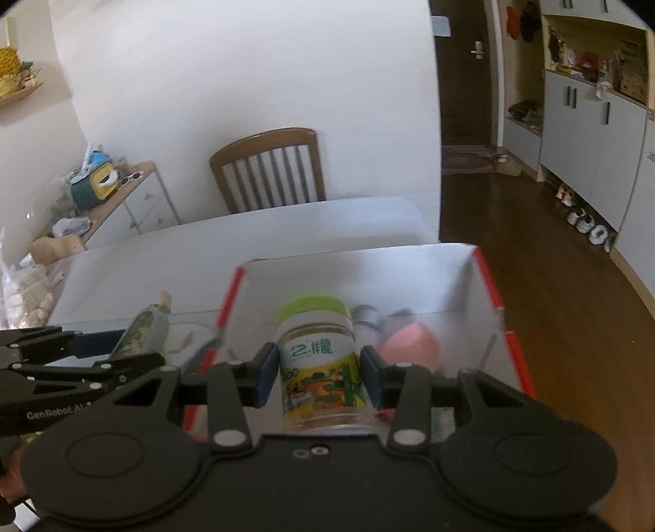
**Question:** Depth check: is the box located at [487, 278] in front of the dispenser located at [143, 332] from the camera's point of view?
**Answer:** No.

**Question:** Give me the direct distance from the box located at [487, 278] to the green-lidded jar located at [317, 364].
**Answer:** Approx. 22.5 centimetres.

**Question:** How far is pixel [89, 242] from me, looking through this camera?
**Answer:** Approx. 79.2 centimetres.

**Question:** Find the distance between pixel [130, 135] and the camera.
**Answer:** Approx. 108.8 centimetres.

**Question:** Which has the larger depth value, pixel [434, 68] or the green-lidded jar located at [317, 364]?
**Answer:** Pixel [434, 68].

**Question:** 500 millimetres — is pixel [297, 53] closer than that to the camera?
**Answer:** No.

